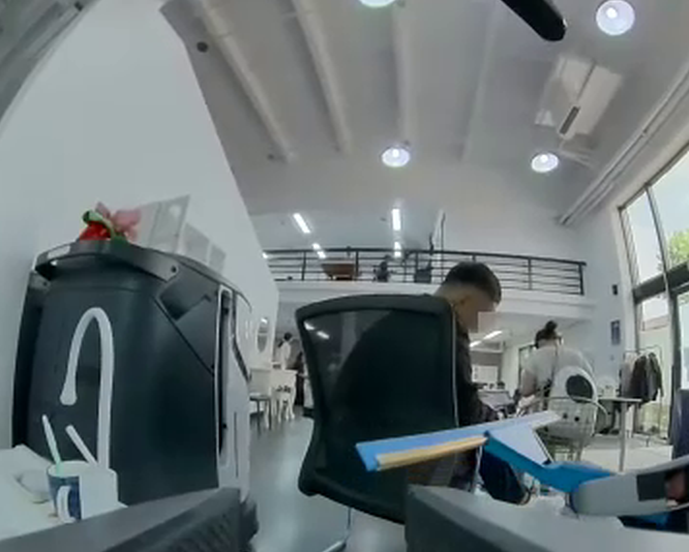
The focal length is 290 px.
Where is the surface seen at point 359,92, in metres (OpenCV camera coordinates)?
(0.327, -3.937, 6.054)

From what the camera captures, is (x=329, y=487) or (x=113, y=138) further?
(x=113, y=138)

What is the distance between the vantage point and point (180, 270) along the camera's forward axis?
2.436 ft

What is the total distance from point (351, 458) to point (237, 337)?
0.568 metres

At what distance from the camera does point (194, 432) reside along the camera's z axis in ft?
2.288

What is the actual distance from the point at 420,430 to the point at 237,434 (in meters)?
0.648

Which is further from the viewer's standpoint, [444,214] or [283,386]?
[444,214]

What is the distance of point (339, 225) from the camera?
24.502ft

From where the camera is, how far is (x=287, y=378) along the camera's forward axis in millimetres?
4385

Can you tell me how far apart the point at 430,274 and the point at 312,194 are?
341.1 cm

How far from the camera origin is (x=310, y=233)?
7.593 meters

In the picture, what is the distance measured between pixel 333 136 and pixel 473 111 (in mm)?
3183

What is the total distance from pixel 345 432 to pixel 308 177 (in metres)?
7.291

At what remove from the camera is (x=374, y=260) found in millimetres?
7272

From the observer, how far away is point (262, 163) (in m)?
7.605

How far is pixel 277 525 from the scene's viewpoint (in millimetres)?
1099

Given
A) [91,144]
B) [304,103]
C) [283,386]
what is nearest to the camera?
[91,144]

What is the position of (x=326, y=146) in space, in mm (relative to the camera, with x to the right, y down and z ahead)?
(-446, -3357, 7567)

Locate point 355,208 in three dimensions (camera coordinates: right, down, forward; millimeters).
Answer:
(255, -1623, 7141)

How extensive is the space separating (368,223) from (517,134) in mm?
4021

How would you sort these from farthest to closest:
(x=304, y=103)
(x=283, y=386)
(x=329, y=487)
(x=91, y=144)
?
(x=304, y=103) → (x=283, y=386) → (x=91, y=144) → (x=329, y=487)

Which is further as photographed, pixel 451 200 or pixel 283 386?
pixel 451 200

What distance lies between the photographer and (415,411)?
70.2 centimetres
